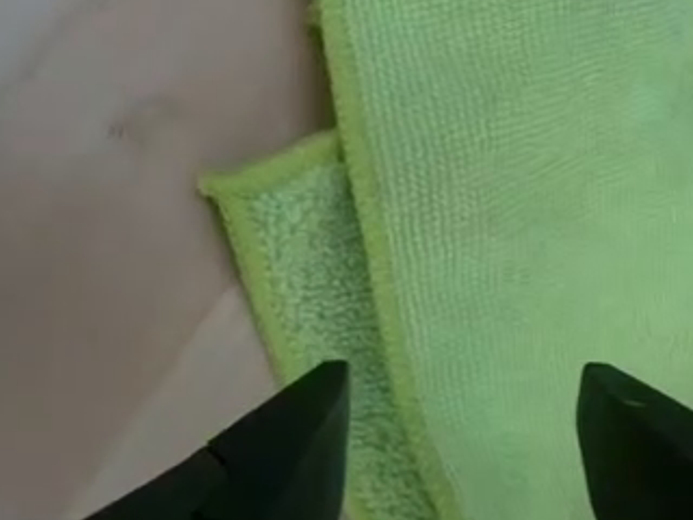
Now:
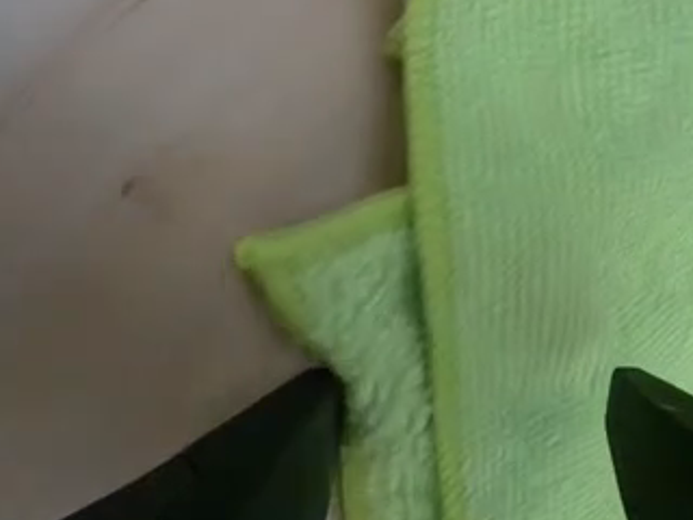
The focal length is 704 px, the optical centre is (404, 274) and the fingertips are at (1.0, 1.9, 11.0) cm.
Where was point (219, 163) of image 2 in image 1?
[181, 110]
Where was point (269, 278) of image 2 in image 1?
[226, 203]
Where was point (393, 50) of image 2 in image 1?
[312, 21]
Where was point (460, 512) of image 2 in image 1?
[408, 387]
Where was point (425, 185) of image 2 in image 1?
[350, 130]
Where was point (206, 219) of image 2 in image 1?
[176, 152]
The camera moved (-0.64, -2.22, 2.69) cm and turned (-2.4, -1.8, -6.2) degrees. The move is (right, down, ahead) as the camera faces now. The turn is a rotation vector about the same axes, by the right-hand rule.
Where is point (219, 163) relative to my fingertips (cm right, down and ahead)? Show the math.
Match in image 1: (181, 110)
Lens distortion: small
Corrected for the turn = (181, 110) rotated by (2.4, 1.8, 6.2) degrees = (223, 58)
Shift in y = 58 - 163 = -105 px
Pixels from centre = 58 - 274 = -216 px
Depth = (focal length * move down - pixels from centre * move ahead) / shift = (704 * (-2.22) - (-216) * 2.69) / (-105) = (-1562.88 - (-581.04)) / (-105) = -981.84 / (-105) = 9.4 cm
Right of the camera = (x - centre x) * depth / focal length = (219 - 404) * 9.4 / 704 = -2.5 cm
Down from the camera = (y - centre y) * depth / focal length = (163 - 274) * 9.4 / 704 = -1.5 cm
From the fingertips = (right, down, depth) - fingertips = (-2.5, -1.5, 9.4) - (1.0, 1.9, 11.0) = (-3.5, -3.4, -1.6) cm
Between the fingers? no
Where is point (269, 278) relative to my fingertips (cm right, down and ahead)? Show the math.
Match in image 1: (226, 203)
Lens distortion: small
Corrected for the turn = (226, 203) rotated by (2.4, 1.8, 6.2) degrees = (259, 156)
Shift in y = 156 - 278 = -122 px
Pixels from centre = 156 - 274 = -118 px
Depth = (focal length * move down - pixels from centre * move ahead) / shift = (704 * (-2.22) - (-118) * 2.69) / (-122) = (-1562.88 - (-317.42)) / (-122) = -1245.46 / (-122) = 10.2 cm
Right of the camera = (x - centre x) * depth / focal length = (269 - 404) * 10.2 / 704 = -2.0 cm
Down from the camera = (y - centre y) * depth / focal length = (278 - 274) * 10.2 / 704 = 0.1 cm
From the fingertips = (right, down, depth) - fingertips = (-2.0, 0.1, 10.2) - (1.0, 1.9, 11.0) = (-3.0, -1.8, -0.8) cm
Between the fingers? no
